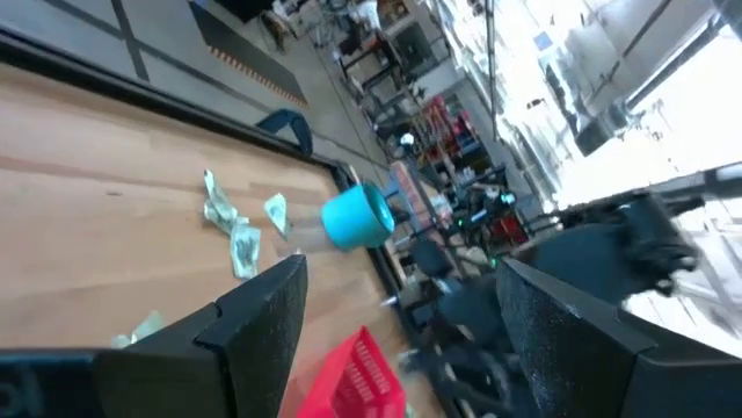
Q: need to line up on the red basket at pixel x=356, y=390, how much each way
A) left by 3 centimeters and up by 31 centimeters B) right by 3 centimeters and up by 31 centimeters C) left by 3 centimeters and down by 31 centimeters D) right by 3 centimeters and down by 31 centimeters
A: C)
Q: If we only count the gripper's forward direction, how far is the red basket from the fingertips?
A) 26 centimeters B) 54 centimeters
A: A)
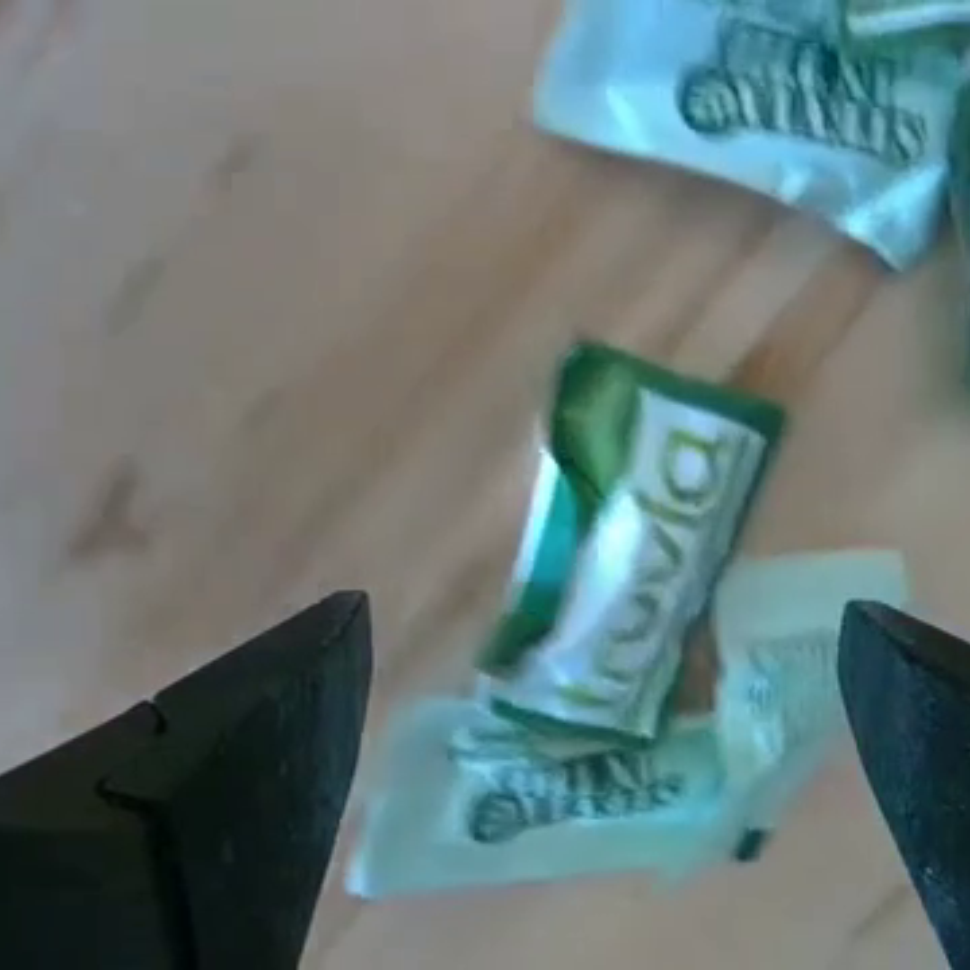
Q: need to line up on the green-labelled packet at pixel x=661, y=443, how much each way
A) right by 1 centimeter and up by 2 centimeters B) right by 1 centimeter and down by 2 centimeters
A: A)
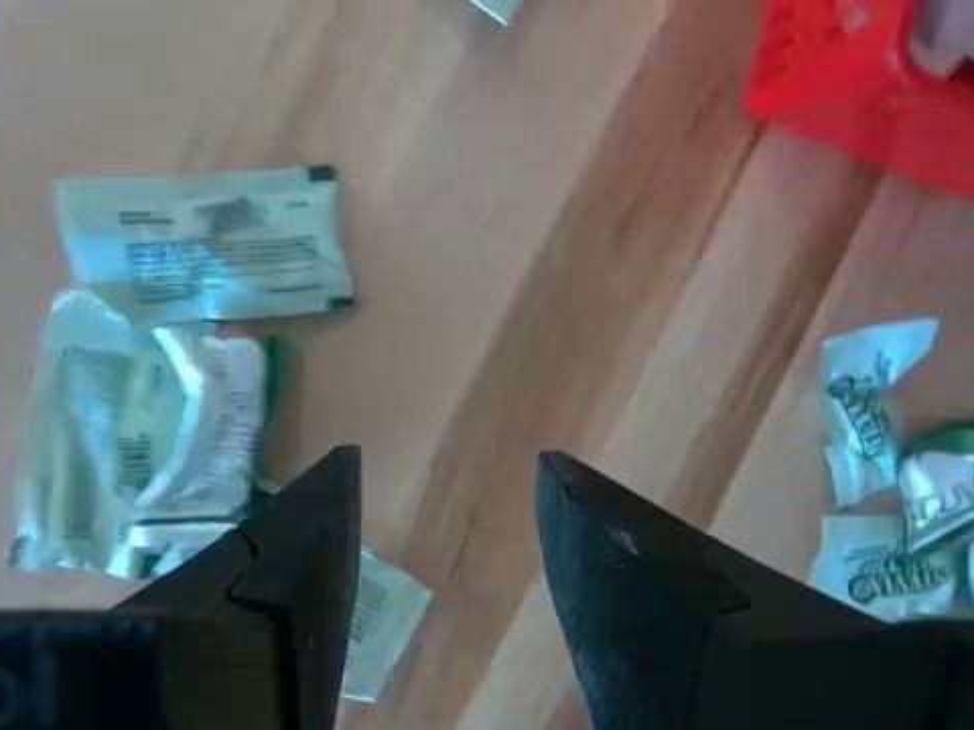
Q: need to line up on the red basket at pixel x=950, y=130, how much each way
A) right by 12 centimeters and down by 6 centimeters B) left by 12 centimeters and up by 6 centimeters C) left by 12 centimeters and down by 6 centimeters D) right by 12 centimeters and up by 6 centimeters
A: D)
